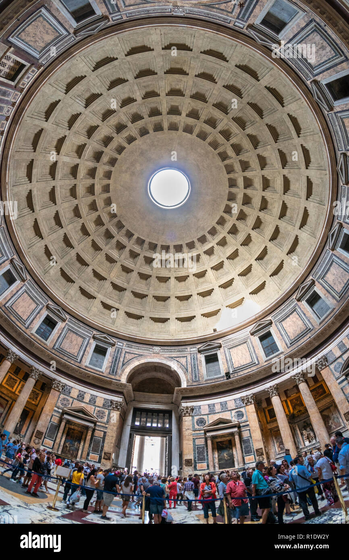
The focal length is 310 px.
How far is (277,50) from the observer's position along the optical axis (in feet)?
59.8

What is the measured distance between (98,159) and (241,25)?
55.7 ft

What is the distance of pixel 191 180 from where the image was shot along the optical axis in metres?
33.5

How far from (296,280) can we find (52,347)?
20799 millimetres

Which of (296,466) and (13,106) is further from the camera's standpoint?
(13,106)

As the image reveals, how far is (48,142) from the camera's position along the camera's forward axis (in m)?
25.2

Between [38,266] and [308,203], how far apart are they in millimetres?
23498

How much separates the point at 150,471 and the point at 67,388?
32.7 meters

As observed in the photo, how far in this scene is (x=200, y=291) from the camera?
111 feet

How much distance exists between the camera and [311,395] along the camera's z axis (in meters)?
20.8

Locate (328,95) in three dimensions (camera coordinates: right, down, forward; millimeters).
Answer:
(8697, -10425, 17750)

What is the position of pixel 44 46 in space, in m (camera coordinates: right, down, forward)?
(-6.82, -12.28, 16.52)

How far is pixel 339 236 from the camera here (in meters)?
22.5

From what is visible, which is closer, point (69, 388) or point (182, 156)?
point (69, 388)

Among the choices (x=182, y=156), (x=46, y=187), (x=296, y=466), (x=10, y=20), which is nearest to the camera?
(x=296, y=466)

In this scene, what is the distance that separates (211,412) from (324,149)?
21.0 metres

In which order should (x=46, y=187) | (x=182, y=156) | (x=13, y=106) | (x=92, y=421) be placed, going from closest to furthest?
(x=13, y=106) → (x=92, y=421) → (x=46, y=187) → (x=182, y=156)

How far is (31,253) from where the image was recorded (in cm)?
2658

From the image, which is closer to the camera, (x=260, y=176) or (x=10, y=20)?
(x=10, y=20)

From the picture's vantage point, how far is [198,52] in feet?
75.3

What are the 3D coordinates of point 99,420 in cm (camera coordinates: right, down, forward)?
(-554, 1044, 2333)

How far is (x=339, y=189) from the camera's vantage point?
872 inches

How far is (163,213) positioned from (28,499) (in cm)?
2861
